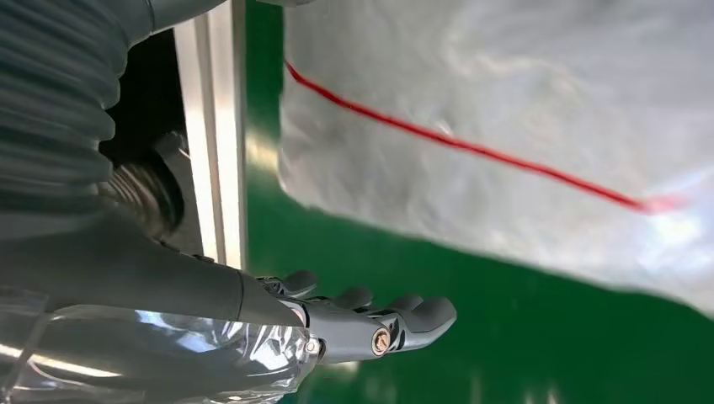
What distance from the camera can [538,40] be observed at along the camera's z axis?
21.4cm
